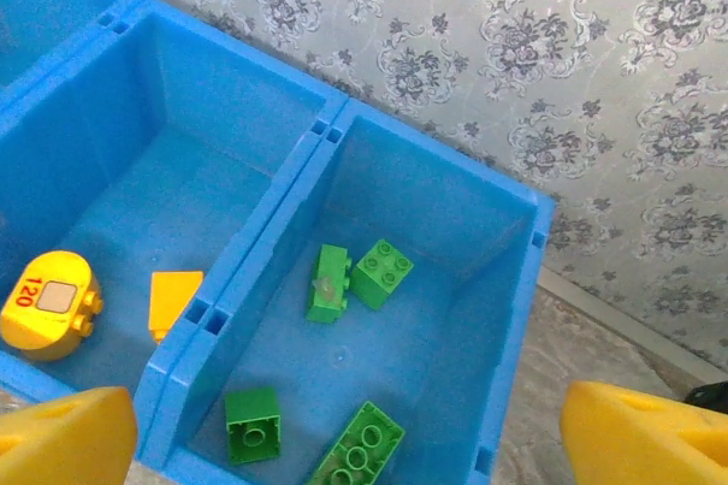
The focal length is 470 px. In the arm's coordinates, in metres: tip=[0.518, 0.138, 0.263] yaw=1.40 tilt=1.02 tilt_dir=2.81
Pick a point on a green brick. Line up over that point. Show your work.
Green brick: at (384, 266)
Spot straight below the gripper: (257, 483)
Error right in the image ≈ 0.077 m
Error up in the image ≈ 0.136 m
Image right, in the arm's axes = (cos(yaw), sin(yaw)) = (cos(1.40), sin(1.40)) = (0.170, 0.985)
Image up, in the arm's axes = (-sin(yaw), cos(yaw)) = (-0.985, 0.170)
Move = error right × image right + error up × image up = 0.077 × (0.170, 0.985) + 0.136 × (-0.985, 0.170) = (-0.121, 0.099) m
Target = tip + move = (0.518, 0.138) + (-0.121, 0.099) = (0.397, 0.237) m
Distance to move = √((-0.121)² + 0.099²) = 0.156 m
Lined up to begin with (within 0.02 m)? 0.156 ≥ 0.02, so no
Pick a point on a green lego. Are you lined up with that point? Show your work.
Green lego: at (349, 469)
Spot straight below the gripper: (257, 483)
Error right in the image ≈ 0.056 m
Error up in the image ≈ 0.008 m
Image right, in the arm's axes = (cos(yaw), sin(yaw)) = (cos(1.40), sin(1.40)) = (0.170, 0.985)
Image up, in the arm's axes = (-sin(yaw), cos(yaw)) = (-0.985, 0.170)
Move = error right × image right + error up × image up = 0.056 × (0.170, 0.985) + 0.008 × (-0.985, 0.170) = (0.002, 0.057) m
Target = tip + move = (0.518, 0.138) + (0.002, 0.057) = (0.520, 0.195) m
Distance to move = √(0.002² + 0.057²) = 0.057 m
Lined up (within 0.02 m)? 0.057 ≥ 0.02, so no
